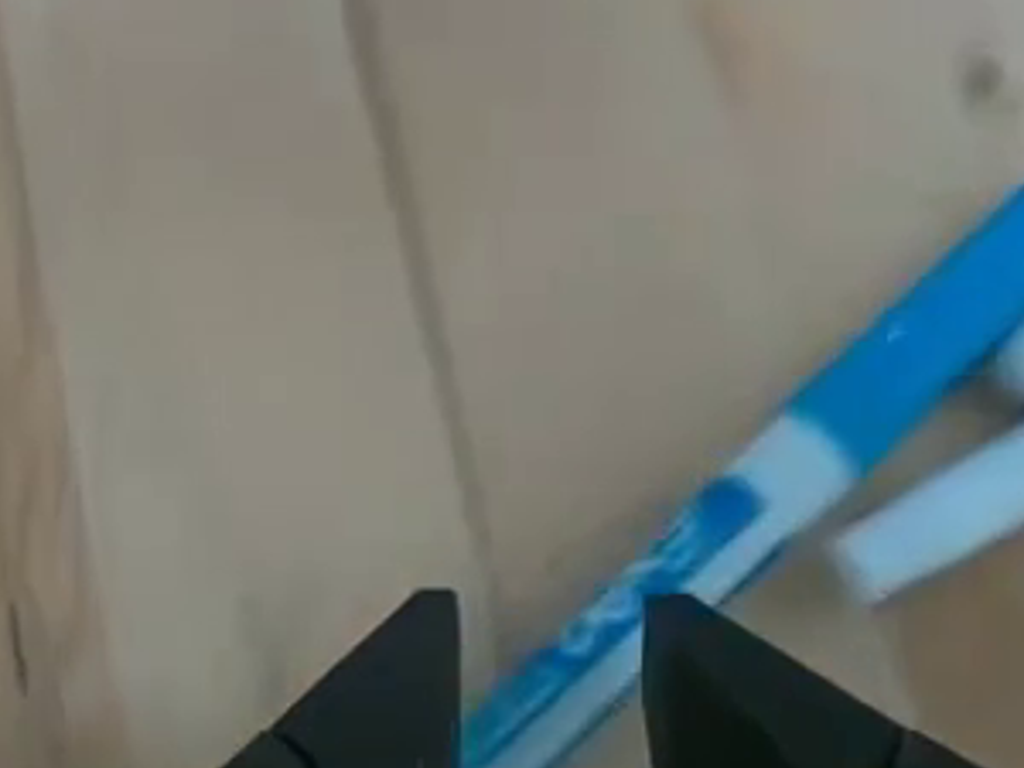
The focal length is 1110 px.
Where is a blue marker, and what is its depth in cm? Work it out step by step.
Pixel: (861, 411)
Endpoints: (734, 459), (801, 528)
Span in pixels = √((801 − 734)² + (528 − 459)²) = 96 px
True span ≈ 1.1 cm
Depth = focal length × true span ÷ span in pixels = 1110 × 1.1 ÷ 96 = 12.7 cm
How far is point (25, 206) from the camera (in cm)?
14.0
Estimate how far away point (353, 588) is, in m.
0.132
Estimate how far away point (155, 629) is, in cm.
13.1
